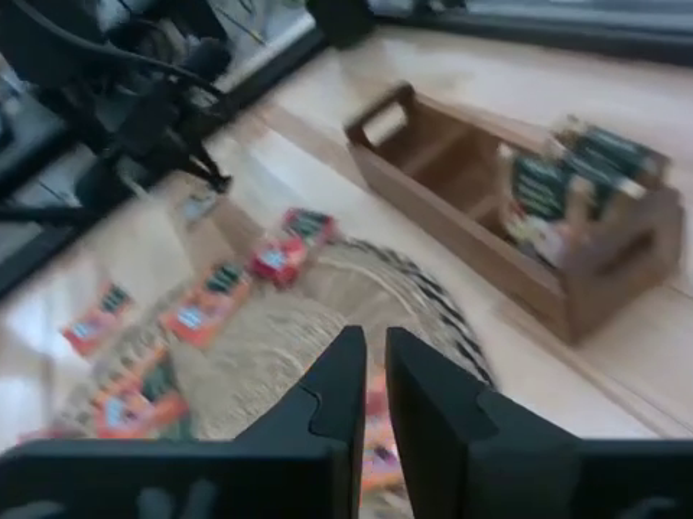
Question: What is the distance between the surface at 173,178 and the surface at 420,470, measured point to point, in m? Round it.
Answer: I'd say 0.63 meters.

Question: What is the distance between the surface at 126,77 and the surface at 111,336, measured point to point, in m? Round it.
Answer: I'd say 0.24 meters.

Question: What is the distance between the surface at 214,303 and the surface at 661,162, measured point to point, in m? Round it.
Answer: I'd say 0.33 meters.

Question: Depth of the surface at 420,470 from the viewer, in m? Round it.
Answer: Close to 0.08 meters.

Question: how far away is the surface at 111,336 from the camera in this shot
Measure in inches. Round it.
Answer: Around 18 inches.

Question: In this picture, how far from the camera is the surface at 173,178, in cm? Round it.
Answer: The surface at 173,178 sits about 64 centimeters away.

